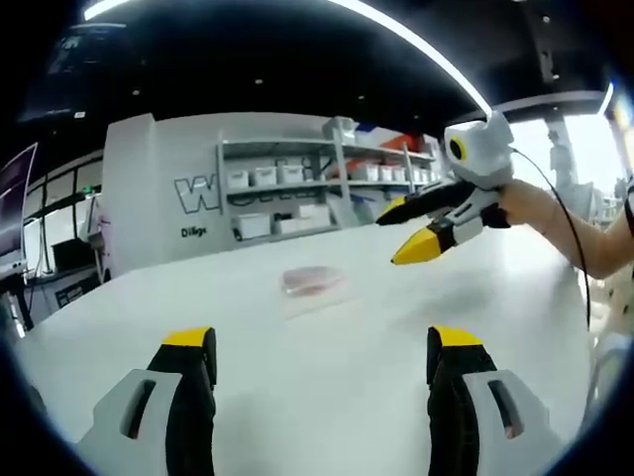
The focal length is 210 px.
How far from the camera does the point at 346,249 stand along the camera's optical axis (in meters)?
0.670

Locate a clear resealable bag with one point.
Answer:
(312, 283)

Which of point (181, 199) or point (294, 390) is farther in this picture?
point (181, 199)

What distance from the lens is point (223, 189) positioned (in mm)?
2078

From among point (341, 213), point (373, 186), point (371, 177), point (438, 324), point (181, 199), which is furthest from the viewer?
point (373, 186)

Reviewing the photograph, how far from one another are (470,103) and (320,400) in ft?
17.232

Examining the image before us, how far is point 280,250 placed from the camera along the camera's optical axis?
0.842 metres

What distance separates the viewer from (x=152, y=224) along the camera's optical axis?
2.067 metres

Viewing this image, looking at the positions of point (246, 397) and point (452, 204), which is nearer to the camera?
point (246, 397)

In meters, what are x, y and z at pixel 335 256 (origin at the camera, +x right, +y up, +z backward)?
(0.040, -0.051, -0.580)

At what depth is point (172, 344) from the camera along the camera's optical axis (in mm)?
75

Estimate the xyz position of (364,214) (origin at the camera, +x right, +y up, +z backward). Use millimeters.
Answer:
(625, 333, -2996)

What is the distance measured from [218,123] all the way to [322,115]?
1.799 meters

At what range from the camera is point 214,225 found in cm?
259.5

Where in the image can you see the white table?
(139,317)

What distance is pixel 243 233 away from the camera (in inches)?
95.06

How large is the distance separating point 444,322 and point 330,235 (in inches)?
40.17

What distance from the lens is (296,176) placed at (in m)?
2.646

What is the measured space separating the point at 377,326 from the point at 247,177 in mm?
2494
